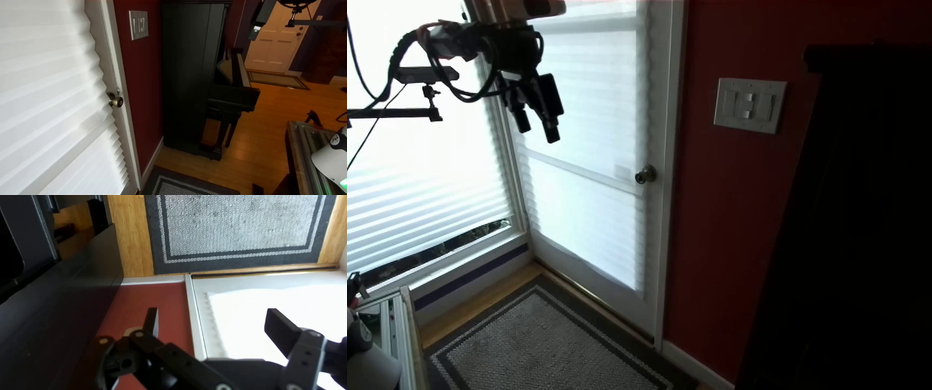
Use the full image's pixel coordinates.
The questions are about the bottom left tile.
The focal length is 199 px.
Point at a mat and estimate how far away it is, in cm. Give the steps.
Position in the image: (238, 227)
Edges: (149, 235), (325, 235)
Apparent size = 325 - 149 = 176 px
True size ≈ 109.1 cm
Distance from the camera = focal length × true size / apparent size = 199 × 109.1 / 176 = 123.4 cm
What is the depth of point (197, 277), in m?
1.39
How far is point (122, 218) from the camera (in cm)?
122.3
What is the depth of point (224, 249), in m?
1.29
